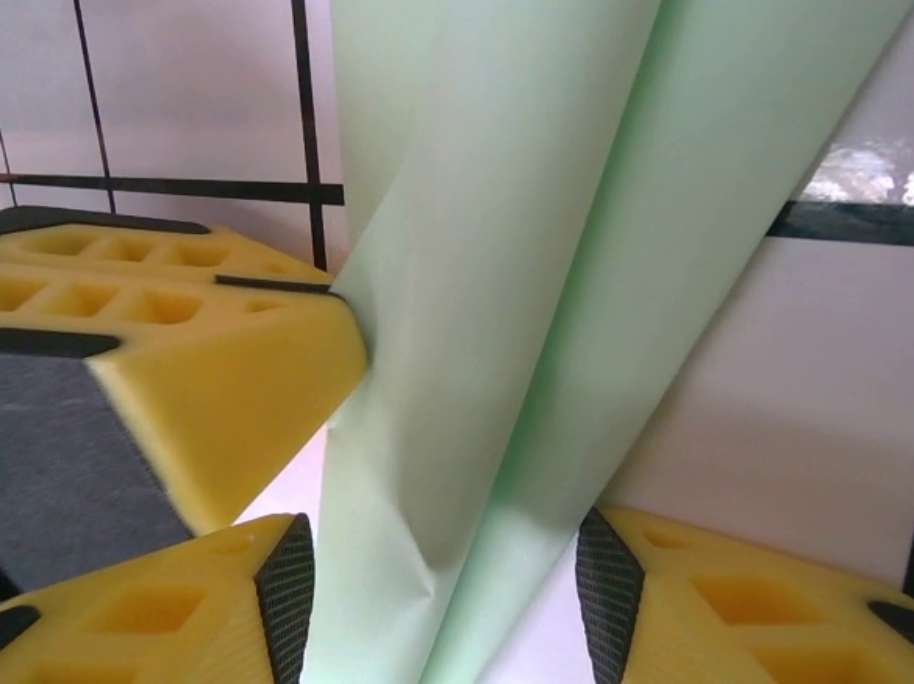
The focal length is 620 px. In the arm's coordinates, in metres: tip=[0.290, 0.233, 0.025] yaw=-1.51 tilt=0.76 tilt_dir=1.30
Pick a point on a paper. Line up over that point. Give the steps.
Paper: pixel (560, 171)
Going straight down, the gripper lands at: (464, 531)
Gap right in the picture ≈ 0.017 m
Gap up in the picture ≈ 0.054 m
Picture right, in the arm's axes = (cos(yaw), sin(yaw)) = (cos(-1.51), sin(-1.51)) = (0.061, -0.998)
Picture up, in the arm's axes = (-sin(yaw), cos(yaw)) = (0.998, 0.061)
Move = gap right × picture right + gap up × picture up = 0.017 × (0.061, -0.998) + 0.054 × (0.998, 0.061) = (0.055, -0.014) m
New position = tip + move = (0.290, 0.233) + (0.055, -0.014) = (0.345, 0.219) m
Distance to move = √(0.055² + (-0.014)²) = 0.057 m
Lined up to begin with (within 0.02 m)? 0.057 ≥ 0.02, so no
